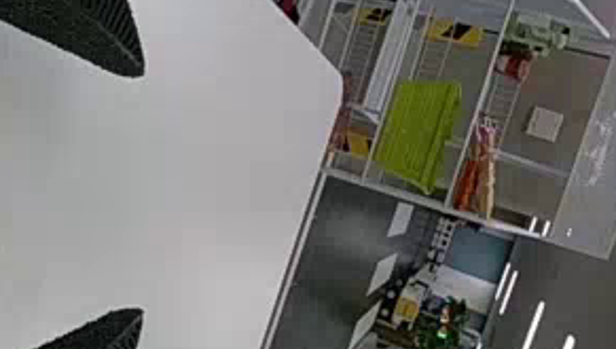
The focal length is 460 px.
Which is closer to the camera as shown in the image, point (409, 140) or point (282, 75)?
point (282, 75)

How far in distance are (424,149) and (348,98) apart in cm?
33.9

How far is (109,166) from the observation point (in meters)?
0.26

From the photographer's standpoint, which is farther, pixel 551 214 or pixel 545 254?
pixel 545 254

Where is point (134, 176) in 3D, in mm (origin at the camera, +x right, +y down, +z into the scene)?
(-105, 1, 283)

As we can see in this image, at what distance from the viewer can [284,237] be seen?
1.792ft

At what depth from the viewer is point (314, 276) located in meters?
3.81

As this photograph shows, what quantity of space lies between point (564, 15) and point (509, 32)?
760mm

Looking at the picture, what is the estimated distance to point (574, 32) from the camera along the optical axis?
162.6 centimetres

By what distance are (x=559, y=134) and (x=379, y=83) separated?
0.81 metres

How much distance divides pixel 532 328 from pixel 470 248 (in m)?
2.89

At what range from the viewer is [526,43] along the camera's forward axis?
4.569ft

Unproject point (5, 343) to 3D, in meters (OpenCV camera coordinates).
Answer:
(-0.154, 0.087, 0.235)

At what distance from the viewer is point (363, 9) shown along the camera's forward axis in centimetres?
223.8

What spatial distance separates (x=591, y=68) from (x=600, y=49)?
0.289 ft

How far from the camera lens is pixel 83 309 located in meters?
0.28

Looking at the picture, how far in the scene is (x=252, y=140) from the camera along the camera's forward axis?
0.40m

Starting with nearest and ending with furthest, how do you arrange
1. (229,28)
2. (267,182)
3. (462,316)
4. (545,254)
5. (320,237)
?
(229,28)
(267,182)
(320,237)
(545,254)
(462,316)

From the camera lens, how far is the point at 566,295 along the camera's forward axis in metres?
6.34

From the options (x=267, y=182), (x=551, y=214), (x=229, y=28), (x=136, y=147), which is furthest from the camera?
(x=551, y=214)

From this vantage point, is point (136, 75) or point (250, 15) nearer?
point (136, 75)

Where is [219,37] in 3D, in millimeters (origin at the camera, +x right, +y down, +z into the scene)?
(-60, -93, 317)

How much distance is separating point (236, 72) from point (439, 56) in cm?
193.9
